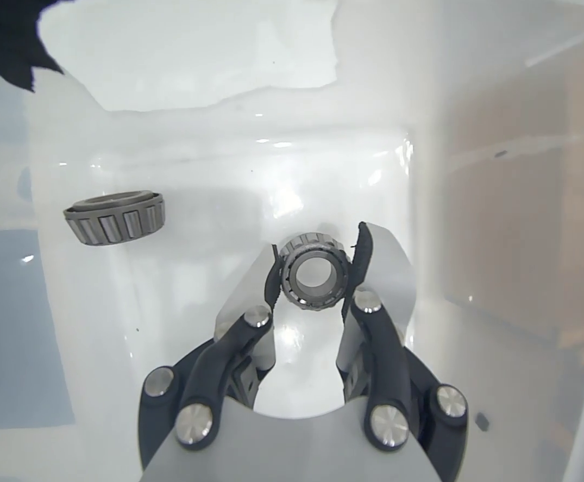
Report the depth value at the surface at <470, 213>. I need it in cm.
Somewhere near 11.3 cm.
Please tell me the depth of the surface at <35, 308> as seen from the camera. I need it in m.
That's 0.134 m.
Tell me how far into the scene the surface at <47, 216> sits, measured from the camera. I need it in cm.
I'd say 12.8 cm.
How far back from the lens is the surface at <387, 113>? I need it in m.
About 0.126 m from the camera.
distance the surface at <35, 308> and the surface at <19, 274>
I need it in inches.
roughly 0.8 in
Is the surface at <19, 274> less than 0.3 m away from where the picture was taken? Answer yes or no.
yes
